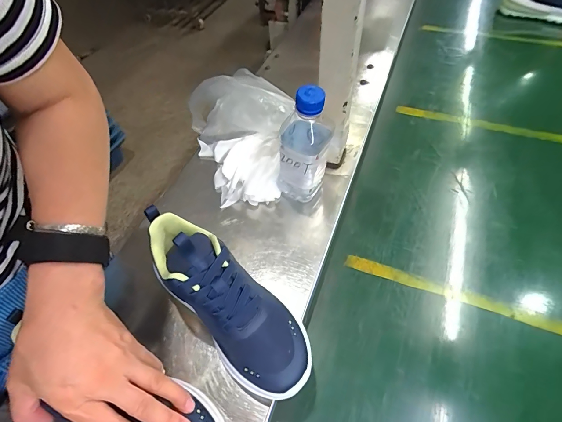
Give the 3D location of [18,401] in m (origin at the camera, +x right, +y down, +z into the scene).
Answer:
(-0.198, 0.143, 0.237)

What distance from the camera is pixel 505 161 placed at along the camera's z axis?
0.519m

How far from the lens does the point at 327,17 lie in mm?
341

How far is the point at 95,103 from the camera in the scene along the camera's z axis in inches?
11.53

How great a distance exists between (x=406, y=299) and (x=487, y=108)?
0.845 meters

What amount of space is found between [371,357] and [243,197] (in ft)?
0.855

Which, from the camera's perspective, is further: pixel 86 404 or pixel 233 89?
pixel 233 89

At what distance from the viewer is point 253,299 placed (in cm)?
31.4

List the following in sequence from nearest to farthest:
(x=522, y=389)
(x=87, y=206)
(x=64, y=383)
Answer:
(x=64, y=383) < (x=87, y=206) < (x=522, y=389)

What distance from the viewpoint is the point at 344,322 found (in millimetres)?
386

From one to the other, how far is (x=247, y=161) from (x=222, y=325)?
25.4 centimetres

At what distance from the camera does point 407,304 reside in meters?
0.396

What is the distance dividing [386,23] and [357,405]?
77.7 centimetres

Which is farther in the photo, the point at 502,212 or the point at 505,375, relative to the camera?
the point at 502,212

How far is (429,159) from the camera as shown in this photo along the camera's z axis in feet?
1.772

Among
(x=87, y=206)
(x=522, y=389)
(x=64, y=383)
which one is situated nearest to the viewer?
(x=64, y=383)

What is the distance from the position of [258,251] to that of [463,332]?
0.264m

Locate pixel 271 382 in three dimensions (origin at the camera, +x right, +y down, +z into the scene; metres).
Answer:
(-0.009, 0.156, 0.288)

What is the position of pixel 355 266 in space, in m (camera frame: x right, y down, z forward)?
(0.101, 0.075, 0.430)

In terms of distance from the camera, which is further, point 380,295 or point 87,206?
point 380,295

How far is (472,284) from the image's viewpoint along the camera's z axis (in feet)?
1.324

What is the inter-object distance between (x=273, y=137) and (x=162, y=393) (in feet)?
1.206

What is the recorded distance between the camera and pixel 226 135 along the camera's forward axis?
0.540 meters
